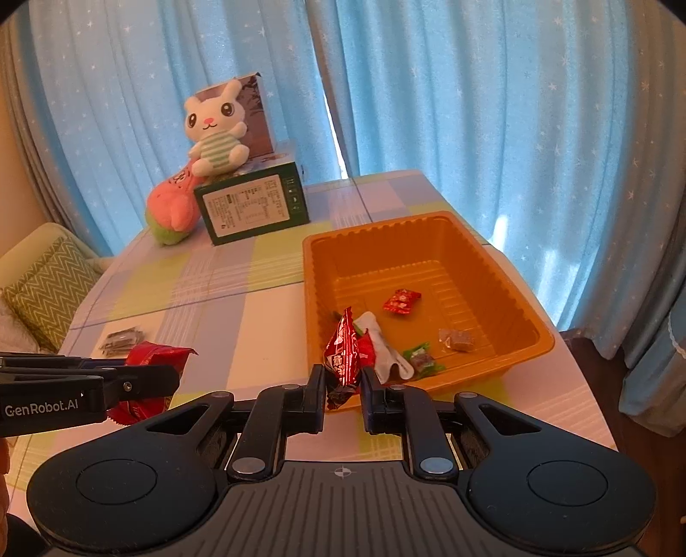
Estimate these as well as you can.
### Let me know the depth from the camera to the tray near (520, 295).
roughly 285 millimeters

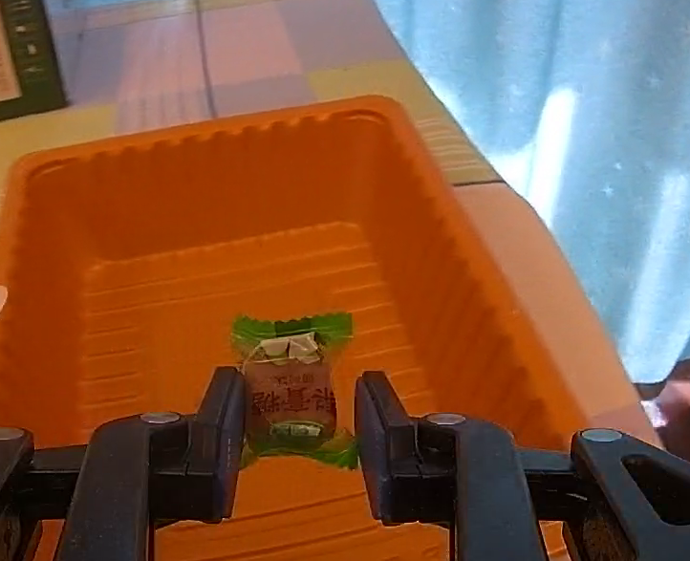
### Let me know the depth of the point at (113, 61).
roughly 573 millimeters

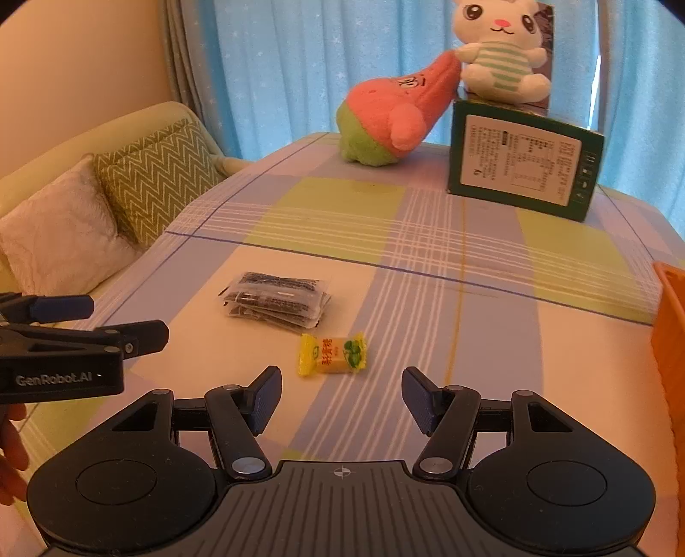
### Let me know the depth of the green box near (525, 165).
roughly 324 millimeters

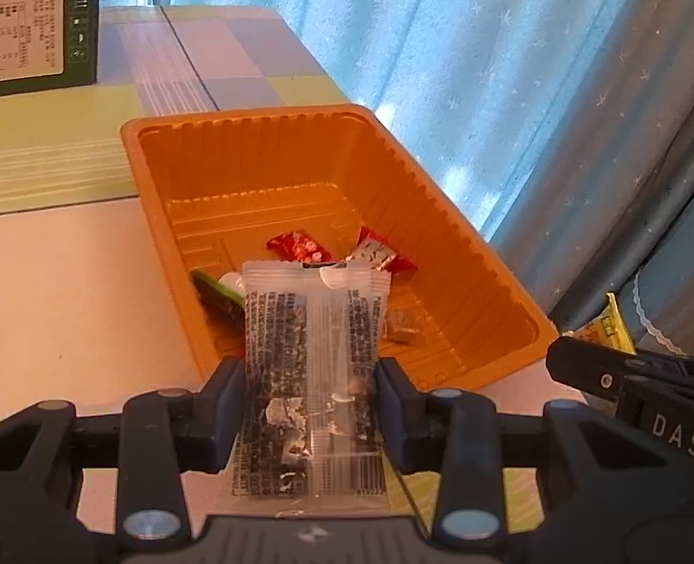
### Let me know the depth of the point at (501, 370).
roughly 301 millimeters

